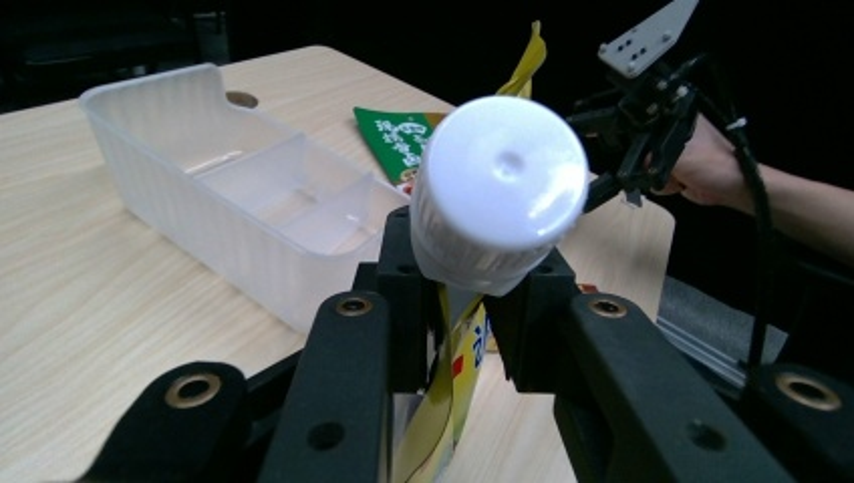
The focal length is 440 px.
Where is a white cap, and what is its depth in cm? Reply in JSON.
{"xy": [500, 194], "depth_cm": 6.5}
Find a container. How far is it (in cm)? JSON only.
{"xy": [264, 204], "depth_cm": 38.7}
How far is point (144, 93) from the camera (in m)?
0.333
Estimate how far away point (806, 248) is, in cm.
40.5
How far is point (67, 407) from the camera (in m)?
0.237
